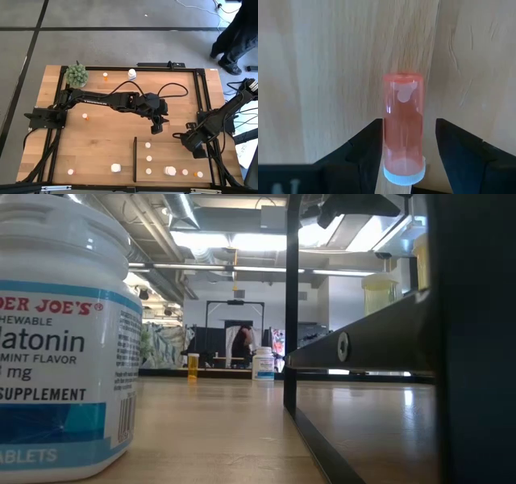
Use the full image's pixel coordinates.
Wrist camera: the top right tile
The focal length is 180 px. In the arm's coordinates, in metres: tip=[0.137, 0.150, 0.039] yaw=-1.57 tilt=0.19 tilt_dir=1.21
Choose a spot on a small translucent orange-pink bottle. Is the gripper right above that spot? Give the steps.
Small translucent orange-pink bottle: at (403, 126)
Spot straight below the gripper: (412, 125)
Error right in the image ≈ -0.005 m
Error up in the image ≈ 0.002 m
Image right, in the arm's axes = (cos(yaw), sin(yaw)) = (cos(-1.57), sin(-1.57)) = (0.001, -1.000)
Image up, in the arm's axes = (-sin(yaw), cos(yaw)) = (1.000, 0.001)
Move = error right · image right + error up · image up = -0.005 · (0.001, -1.000) + 0.002 · (1.000, 0.001) = (0.002, 0.005) m
Goal = tip + move = (0.137, 0.150) + (0.002, 0.005) = (0.139, 0.155) m
Distance to move = √(0.002² + 0.005²) = 0.005 m
Lined up (within 0.02 m)? 0.005 < 0.02, so yes
